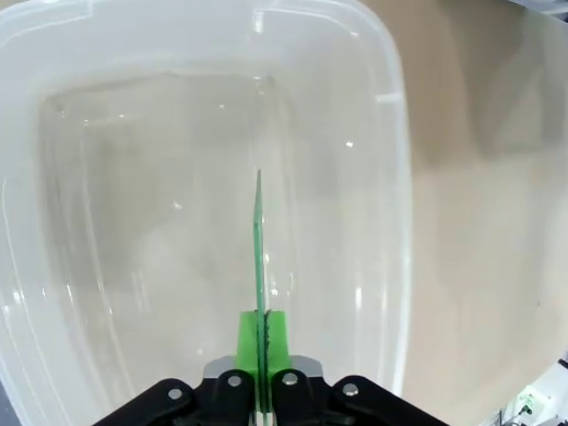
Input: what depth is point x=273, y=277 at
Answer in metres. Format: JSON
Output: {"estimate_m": 0.29}
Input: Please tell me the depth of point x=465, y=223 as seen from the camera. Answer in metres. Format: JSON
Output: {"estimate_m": 0.38}
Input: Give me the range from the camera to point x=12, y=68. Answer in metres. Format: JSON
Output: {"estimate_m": 0.14}
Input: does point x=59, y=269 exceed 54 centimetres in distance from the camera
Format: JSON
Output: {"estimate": false}
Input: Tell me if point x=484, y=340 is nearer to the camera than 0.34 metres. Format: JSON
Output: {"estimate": false}
